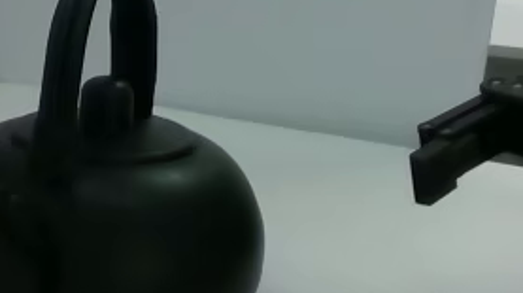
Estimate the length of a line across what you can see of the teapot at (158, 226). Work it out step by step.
Real span ≈ 11.7 cm
Edges: (0, 123), (256, 290)
Apparent span = √((256 - 0)² + (290 - 123)²) = 306 px
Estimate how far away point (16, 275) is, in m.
0.376
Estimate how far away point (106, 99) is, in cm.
42.8
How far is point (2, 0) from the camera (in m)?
0.909
